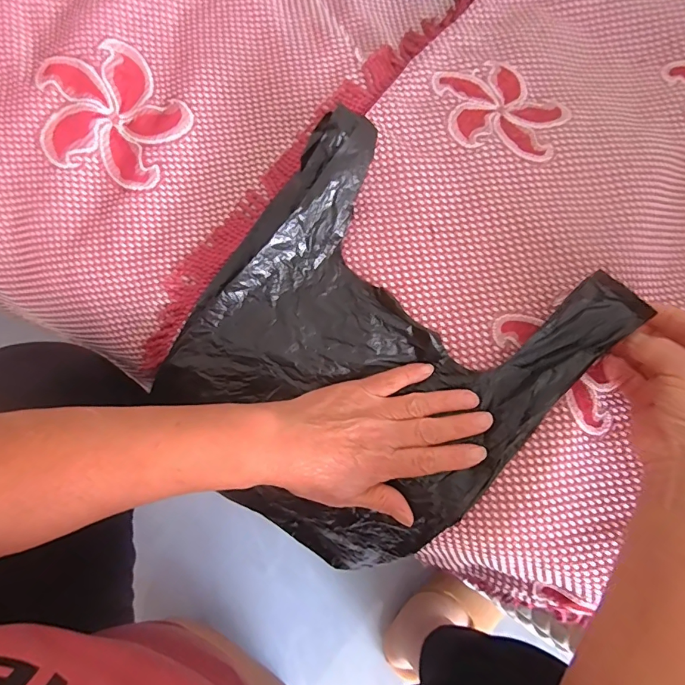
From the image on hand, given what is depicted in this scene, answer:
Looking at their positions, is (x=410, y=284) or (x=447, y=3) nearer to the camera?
(x=410, y=284)

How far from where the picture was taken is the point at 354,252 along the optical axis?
35.5cm

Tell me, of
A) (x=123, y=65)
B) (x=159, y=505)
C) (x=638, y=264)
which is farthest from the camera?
(x=159, y=505)

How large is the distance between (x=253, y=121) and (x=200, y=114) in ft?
0.16

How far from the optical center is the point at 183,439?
27.9 centimetres

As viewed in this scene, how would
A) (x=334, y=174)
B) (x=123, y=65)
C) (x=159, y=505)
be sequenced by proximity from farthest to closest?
(x=159, y=505), (x=123, y=65), (x=334, y=174)

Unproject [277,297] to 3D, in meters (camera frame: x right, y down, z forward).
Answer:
(-0.053, -0.037, 0.346)

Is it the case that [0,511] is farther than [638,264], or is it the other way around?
[638,264]

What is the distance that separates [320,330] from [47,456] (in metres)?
0.20

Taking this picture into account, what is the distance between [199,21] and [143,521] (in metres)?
0.69

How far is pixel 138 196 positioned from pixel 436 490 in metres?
0.35

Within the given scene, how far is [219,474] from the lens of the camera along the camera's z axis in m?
0.29

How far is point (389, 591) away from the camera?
0.69 metres

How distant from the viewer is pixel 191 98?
1.295ft

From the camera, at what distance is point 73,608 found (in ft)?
1.32

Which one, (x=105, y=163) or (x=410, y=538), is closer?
(x=410, y=538)

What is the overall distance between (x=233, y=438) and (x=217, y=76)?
0.34m

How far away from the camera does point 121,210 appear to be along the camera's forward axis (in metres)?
0.38

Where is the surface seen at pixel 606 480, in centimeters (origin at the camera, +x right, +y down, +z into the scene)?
(21.0, 11.0, 33.8)

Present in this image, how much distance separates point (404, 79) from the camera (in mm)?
385

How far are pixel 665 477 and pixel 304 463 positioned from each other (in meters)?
0.23

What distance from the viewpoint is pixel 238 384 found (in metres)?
0.35

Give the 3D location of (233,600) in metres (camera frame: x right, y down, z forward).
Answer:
(-0.176, 0.417, 0.685)
